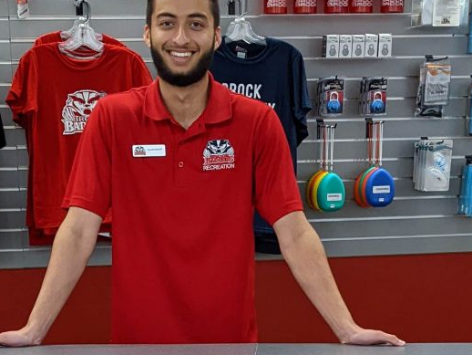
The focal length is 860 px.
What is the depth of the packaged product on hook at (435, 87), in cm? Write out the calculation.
Endpoints: (437, 58), (430, 116)
Real span ≈ 27.2 cm
Span in pixels = √((437 − 430)² + (116 − 58)²) = 58 px
Depth = focal length × real span ÷ span in pixels = 860 × 27.2 ÷ 58 = 403.3 cm
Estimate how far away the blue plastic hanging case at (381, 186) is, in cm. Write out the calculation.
Endpoints: (379, 166), (379, 207)
Real span ≈ 19.1 cm
Span in pixels = 207 − 166 = 41 px
Depth = focal length × real span ÷ span in pixels = 860 × 19.1 ÷ 41 = 400.6 cm
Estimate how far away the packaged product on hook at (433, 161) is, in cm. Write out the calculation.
Endpoints: (433, 138), (432, 192)
Real span ≈ 25.4 cm
Span in pixels = √((433 − 432)² + (192 − 138)²) = 54 px
Depth = focal length × real span ÷ span in pixels = 860 × 25.4 ÷ 54 = 404.5 cm
